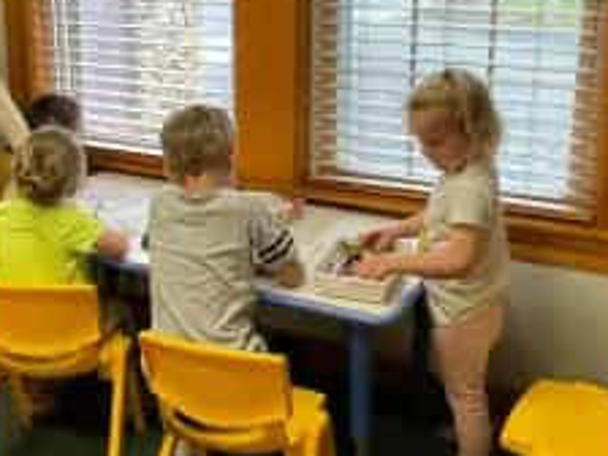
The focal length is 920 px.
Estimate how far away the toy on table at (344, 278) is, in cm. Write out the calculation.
Edges: (325, 247), (387, 303)
True size ~ 17.6 cm
Size in pixels = sqrt((387 - 325)**2 + (303 - 247)**2) = 84 px
Distance from the camera = focal length * true size / size in pixels = 920 * 17.6 / 84 = 192.8 cm
